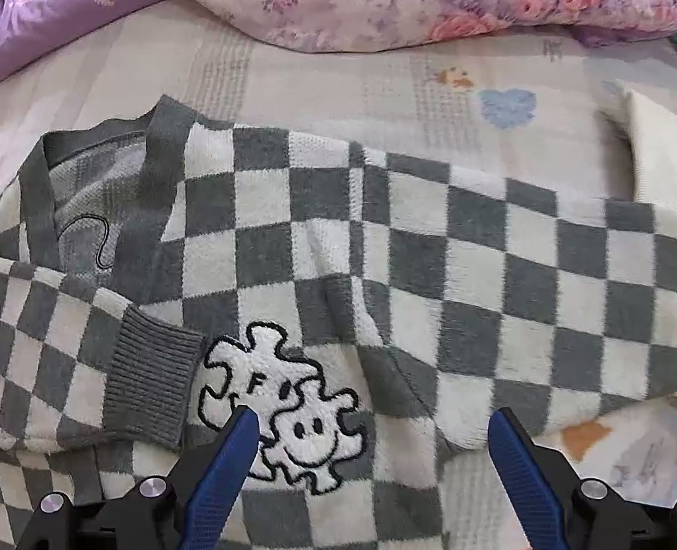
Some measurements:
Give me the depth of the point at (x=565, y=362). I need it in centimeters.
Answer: 25.1 centimeters
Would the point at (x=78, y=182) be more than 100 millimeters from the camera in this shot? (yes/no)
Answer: yes
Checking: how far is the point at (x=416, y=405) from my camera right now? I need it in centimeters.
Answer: 24.1 centimeters
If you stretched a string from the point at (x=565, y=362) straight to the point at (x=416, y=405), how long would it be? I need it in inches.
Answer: 5.0 inches
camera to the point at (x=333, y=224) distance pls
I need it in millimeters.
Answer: 291 millimeters
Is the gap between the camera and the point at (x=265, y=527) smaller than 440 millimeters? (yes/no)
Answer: yes
